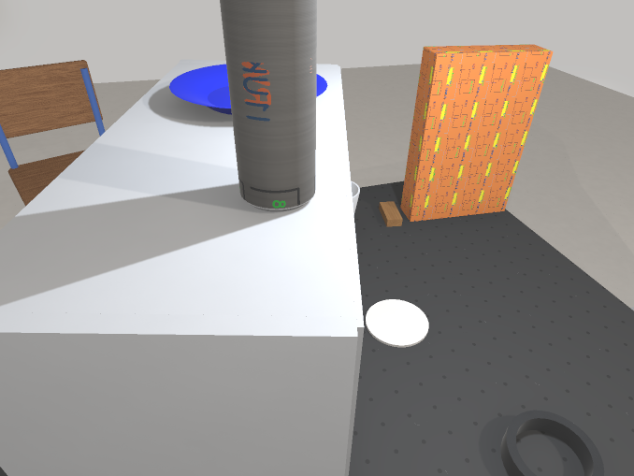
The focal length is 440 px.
* **the coaster at (396,323) distance to camera:** 621 mm
* **nearer the camera, the block at (390,214) or the can at (272,85):** the can
* **distance camera to the surface at (576,228):** 2463 mm
* **farther from camera (the surface at (284,388) vs the box at (470,127)):** the box at (470,127)
